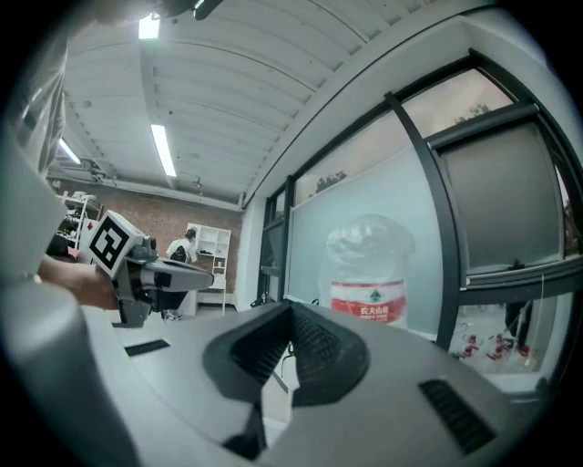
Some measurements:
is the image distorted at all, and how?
Yes, strong fisheye distortion with dark corners.
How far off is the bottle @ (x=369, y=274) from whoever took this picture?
around 11.2 inches
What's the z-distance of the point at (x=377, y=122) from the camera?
around 36.9 inches
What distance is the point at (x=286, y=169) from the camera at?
around 79.3 inches
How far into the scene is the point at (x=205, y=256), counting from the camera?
around 110.8 inches
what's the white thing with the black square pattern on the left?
It's a fiducial marker mounted on a hand-held gripper device.
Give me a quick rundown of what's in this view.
It's an indoor room seen through a fisheye lens, with black gripper fingers in the foreground and a clear plastic bottle with a red and white label just past them. On the left a hand holds another gripper device with a black and white marker on it, and a person and white shelves are visible further back. Dark-framed windows run along the right side.
